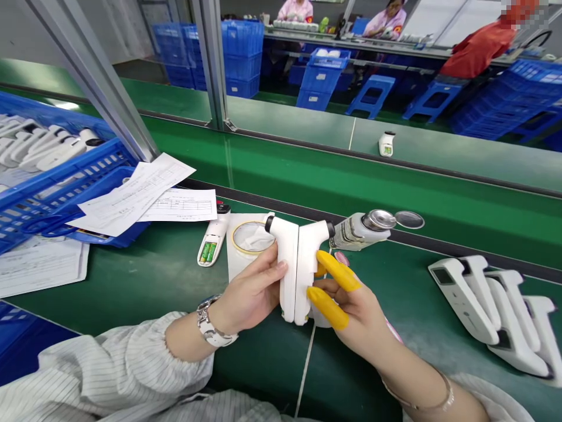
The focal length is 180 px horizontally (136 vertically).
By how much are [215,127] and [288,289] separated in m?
0.67

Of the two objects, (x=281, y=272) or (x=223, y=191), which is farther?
(x=223, y=191)

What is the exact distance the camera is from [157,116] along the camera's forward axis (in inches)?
22.25

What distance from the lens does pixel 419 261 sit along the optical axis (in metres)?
0.39

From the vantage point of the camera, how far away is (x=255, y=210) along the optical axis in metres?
0.39

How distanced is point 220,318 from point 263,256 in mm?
93

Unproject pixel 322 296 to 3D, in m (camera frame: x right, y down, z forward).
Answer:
(0.039, 0.112, 0.187)

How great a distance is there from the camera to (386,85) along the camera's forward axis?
2.25m

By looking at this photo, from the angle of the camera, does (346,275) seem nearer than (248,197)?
Yes

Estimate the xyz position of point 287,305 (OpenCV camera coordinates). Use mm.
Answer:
(6, 131, 194)

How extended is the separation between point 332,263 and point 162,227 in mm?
314

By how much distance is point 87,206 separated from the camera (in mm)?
287

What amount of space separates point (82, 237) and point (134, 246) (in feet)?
0.26

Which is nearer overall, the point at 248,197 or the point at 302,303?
the point at 302,303

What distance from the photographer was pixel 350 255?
0.37 meters

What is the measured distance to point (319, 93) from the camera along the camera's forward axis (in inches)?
91.26

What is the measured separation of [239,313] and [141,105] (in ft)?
3.12

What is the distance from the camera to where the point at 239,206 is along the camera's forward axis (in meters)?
0.40

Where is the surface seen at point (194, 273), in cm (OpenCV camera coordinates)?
(-15.0, 14.2, 29.5)

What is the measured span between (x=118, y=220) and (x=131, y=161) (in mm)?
223

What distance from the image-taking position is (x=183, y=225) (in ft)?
1.11
